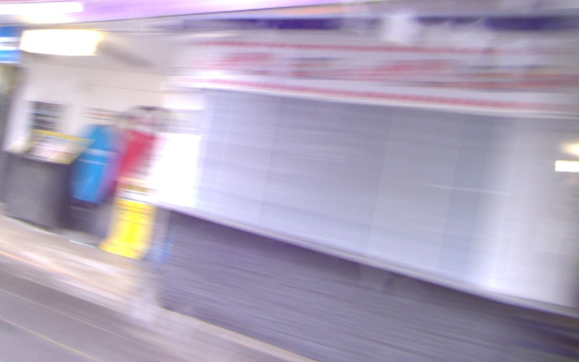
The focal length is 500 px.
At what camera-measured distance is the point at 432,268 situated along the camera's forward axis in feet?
13.1

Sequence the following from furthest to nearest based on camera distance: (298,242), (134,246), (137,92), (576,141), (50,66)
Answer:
(50,66) → (137,92) → (134,246) → (576,141) → (298,242)

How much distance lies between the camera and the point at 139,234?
727 cm

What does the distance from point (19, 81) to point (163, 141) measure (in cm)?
399

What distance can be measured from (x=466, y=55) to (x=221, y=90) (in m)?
2.25

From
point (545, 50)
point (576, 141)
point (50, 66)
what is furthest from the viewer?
point (50, 66)

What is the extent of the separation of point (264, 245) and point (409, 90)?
179 centimetres

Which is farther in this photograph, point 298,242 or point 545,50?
point 298,242

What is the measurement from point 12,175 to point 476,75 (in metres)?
7.36

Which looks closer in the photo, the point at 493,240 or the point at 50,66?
the point at 493,240

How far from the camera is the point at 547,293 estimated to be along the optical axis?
440 cm

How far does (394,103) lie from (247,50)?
5.13ft

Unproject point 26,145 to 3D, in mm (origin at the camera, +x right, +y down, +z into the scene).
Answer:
(-4615, -597, 8216)

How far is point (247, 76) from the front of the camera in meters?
4.85

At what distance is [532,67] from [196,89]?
3013 millimetres

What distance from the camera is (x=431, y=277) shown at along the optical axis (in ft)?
12.8

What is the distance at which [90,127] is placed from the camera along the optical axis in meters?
7.87

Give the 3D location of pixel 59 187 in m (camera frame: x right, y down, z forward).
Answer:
(-3.67, 0.10, 7.56)

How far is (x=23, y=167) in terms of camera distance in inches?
308

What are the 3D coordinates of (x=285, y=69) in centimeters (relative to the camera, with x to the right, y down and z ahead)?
(-5, -99, 465)

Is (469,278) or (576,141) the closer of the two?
(469,278)

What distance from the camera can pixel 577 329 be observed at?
7726 millimetres

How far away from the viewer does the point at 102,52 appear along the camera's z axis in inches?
251
